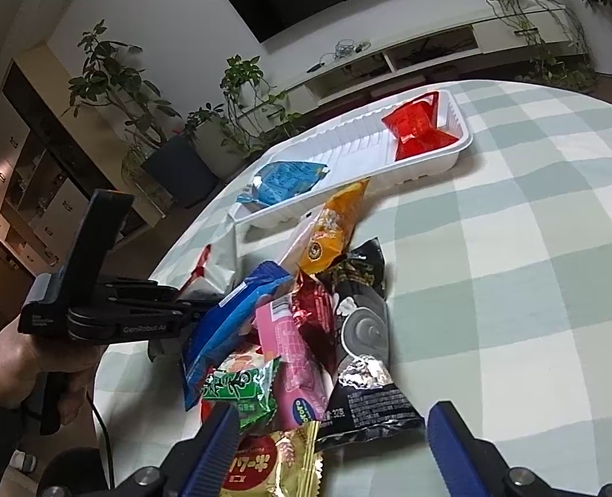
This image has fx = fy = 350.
1. Range to the round table located at 589,285? No need to be exact. Reply in plain English.
Approximately 15 centimeters.
2. which of pixel 425,45 and the gold packet located at 273,469 does the camera see from farther away
Reply in plain English.
Farther: pixel 425,45
3. how far away is pixel 548,453 from the camera in this shot
No need to be exact. Reply in plain English.
That's 10 centimeters.
4. Need the farther of pixel 294,241 and pixel 378,291 from the camera. Reply in plain English.
The more distant is pixel 294,241.
5. Are the camera and pixel 201,171 separated by more than 420 centimeters? (Y/N)
N
6. What's the camera's distance to pixel 137,109? No need to be exact. Reply in plain English.
The camera is 249 centimeters from pixel 137,109.
